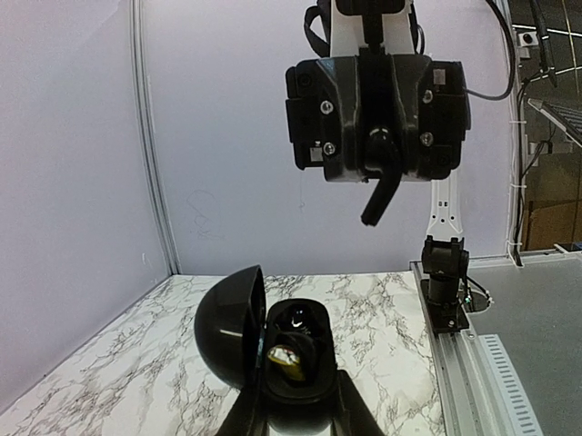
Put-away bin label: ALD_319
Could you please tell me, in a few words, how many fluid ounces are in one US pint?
16 US fluid ounces

Give the 3D distance separating the point at <496, 49> and the open charging case at <293, 341>. Give it in cm. Tell me briefly.
Around 82.8 centimetres, point to point.

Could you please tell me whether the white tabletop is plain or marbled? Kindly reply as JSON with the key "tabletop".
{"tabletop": "marbled"}

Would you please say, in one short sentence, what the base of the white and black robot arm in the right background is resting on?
It is resting on a silver metal rail.

Camera-to-point at <496, 49> range in cm? Tell me briefly.
Roughly 55.8 centimetres.

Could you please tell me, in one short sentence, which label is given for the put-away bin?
The put-away bin's label is ALD_319.

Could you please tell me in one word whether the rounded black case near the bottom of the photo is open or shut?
Open

Distance of the open charging case at <293, 341> from the lens in cm? Tell me briefly.
7.9 centimetres, roughly.

Which is nearer to the camera, would you say: the point at <222, 397> or the point at <530, 294>? Answer in a sentence.
The point at <222, 397> is closer.

